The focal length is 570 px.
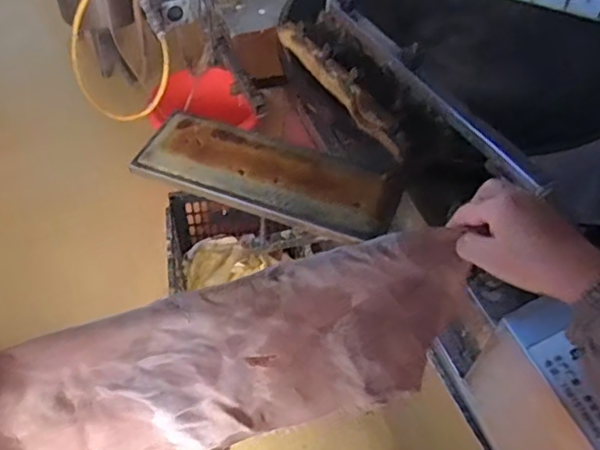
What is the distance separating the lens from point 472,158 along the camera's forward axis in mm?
907

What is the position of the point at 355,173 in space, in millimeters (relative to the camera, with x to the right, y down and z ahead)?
(89, -86, 941)

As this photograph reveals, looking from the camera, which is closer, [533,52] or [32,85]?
[533,52]

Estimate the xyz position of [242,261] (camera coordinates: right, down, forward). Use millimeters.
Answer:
(-154, 94, 1487)

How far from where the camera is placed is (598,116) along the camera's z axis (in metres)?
1.235

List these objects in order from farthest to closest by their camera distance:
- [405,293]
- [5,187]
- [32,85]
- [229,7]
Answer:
[32,85], [5,187], [229,7], [405,293]

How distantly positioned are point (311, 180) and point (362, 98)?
16.6 centimetres

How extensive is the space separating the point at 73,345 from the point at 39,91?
7.005 ft

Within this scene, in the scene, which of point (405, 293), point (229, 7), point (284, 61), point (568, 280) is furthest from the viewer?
point (229, 7)

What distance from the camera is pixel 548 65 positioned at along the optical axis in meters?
1.259

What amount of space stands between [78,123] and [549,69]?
160.9 cm

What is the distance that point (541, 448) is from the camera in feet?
2.514

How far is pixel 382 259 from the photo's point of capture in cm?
47.5

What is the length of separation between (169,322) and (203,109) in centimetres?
131.3

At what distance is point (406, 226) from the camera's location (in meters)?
1.017

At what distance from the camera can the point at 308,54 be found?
1036mm

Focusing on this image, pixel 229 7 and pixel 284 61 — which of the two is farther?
pixel 229 7

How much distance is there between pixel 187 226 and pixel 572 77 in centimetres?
99.3

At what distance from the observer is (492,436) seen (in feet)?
2.887

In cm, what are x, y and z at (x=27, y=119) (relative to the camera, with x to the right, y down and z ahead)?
(-106.5, -41.1, 214.1)

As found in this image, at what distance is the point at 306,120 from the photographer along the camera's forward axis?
4.515 feet

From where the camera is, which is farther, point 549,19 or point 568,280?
point 549,19

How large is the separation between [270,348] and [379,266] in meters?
0.128
